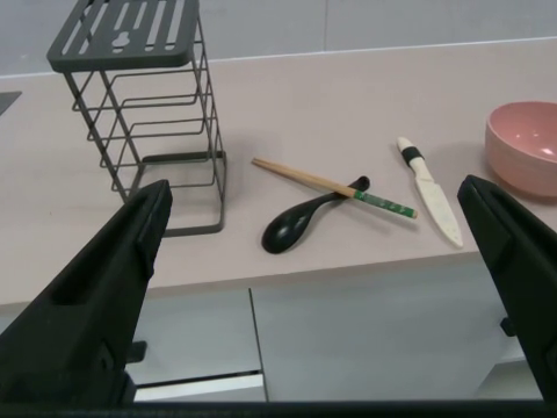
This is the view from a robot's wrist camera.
Based on this photo, what's the distance between the spot at pixel (510, 53) and the white knife seen at (429, 191)?
Answer: 56.9cm.
Is the spot at pixel (552, 272) farther from the camera than the white knife seen at (429, 191), or is it the other way around?
Answer: The white knife seen at (429, 191).
Estimate how far from the lens the spot at pixel (420, 180) is.
Answer: 47.0cm.
How far away does the spot at pixel (87, 317) sit from the point where this was shot?
Answer: 7.5cm.
How far away does the spot at pixel (183, 367) sit from the point where this was shot?
Answer: 51.1cm.
Guess how far the spot at pixel (386, 24) is from the lens.
Answer: 81.1cm.
How much farther into the scene does the spot at pixel (510, 53) lie than the spot at pixel (494, 253)?
Answer: 70.1cm.
what's the real distance the spot at pixel (183, 367) to the spot at pixel (552, 272)
Answer: 50.9cm.
